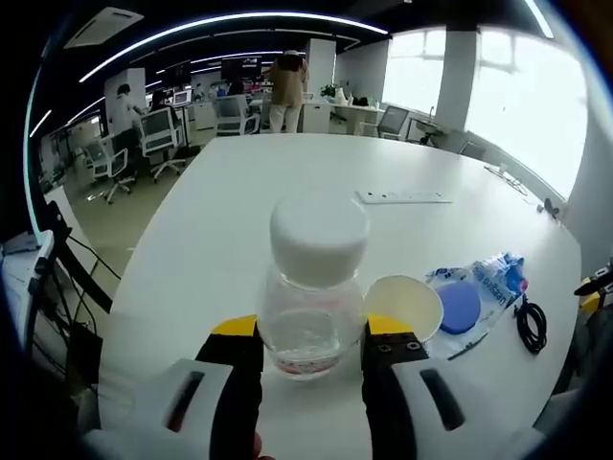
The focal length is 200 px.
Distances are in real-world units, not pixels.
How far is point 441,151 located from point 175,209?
4.238 ft

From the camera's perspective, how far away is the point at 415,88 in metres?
2.672

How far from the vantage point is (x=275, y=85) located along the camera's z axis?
1924mm

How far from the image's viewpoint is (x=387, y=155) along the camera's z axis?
695mm

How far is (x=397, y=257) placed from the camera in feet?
0.954

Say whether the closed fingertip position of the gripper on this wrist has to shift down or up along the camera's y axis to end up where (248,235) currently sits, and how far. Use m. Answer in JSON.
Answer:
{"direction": "up", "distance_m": 0.039}

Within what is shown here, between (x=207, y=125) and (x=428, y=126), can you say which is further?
(x=207, y=125)

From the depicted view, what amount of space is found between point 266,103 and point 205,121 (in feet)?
9.414

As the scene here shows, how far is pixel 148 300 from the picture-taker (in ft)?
0.624

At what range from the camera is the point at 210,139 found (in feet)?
10.923

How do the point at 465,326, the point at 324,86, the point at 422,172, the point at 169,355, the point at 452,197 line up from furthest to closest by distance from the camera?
the point at 324,86 > the point at 422,172 > the point at 452,197 > the point at 465,326 > the point at 169,355

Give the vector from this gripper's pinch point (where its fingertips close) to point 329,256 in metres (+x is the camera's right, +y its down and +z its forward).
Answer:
(0.007, -0.042, -0.065)

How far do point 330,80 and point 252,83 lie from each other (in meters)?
3.140

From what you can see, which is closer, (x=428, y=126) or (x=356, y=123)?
(x=428, y=126)

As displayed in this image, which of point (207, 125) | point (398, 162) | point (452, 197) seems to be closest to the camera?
point (452, 197)

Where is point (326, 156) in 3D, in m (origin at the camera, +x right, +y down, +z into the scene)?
(0.043, -0.228, 0.614)

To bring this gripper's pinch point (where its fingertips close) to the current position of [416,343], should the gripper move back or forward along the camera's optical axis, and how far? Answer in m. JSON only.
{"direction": "back", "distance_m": 0.052}

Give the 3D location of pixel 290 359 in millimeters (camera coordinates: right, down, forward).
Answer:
(-11, 68, 89)

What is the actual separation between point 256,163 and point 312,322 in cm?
53.6

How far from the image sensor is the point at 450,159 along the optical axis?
87.2 centimetres

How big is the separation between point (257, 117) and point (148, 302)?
2752mm

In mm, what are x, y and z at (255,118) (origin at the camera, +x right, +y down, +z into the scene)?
(-771, -1476, 2353)

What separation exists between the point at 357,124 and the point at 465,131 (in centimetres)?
180.2

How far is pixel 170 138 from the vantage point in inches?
72.89

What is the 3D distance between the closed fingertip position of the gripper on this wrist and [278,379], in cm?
10.2

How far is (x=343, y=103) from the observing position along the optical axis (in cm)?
273.8

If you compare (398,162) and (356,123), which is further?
(356,123)
